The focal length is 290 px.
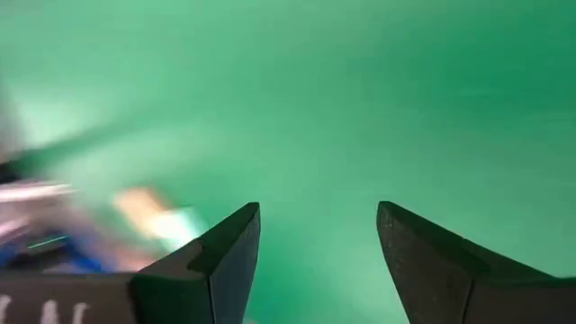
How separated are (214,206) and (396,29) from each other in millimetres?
189

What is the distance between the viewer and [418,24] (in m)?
0.12

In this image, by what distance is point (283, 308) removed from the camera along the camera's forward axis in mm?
280

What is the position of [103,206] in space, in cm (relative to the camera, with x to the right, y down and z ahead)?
(-23.1, 5.4, 35.9)

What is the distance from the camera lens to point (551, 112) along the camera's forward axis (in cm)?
10.9

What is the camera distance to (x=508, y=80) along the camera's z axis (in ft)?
0.36

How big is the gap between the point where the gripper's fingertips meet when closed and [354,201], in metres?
0.07

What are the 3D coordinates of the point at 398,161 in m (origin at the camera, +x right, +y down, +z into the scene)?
(0.055, -0.001, 0.148)

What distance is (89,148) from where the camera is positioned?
298 mm

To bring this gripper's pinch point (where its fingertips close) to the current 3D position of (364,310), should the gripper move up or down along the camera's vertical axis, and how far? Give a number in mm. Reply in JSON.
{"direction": "down", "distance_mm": 94}

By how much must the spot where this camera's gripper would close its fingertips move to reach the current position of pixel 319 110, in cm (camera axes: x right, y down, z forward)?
(0.5, -4.6, 4.5)

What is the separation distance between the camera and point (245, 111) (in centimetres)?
17.7

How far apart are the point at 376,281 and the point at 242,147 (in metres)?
0.13

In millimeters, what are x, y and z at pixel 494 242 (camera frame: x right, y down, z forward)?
(104, 40, 146)

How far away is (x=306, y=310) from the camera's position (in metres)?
0.26

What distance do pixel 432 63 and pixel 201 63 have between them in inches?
4.97

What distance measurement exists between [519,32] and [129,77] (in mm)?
228

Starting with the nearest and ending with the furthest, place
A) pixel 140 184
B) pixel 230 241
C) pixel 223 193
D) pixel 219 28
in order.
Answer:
pixel 230 241, pixel 219 28, pixel 223 193, pixel 140 184

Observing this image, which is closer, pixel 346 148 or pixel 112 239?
pixel 346 148

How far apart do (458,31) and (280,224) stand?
6.31 inches

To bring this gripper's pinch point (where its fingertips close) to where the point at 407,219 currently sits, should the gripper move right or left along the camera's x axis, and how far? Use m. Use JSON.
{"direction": "right", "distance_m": 0.025}

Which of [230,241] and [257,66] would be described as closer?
[230,241]

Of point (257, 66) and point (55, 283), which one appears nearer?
point (55, 283)

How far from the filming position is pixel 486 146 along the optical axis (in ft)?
0.41

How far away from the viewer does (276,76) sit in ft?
0.51

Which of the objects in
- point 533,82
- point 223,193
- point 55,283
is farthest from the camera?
point 223,193

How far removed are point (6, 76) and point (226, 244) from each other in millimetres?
381
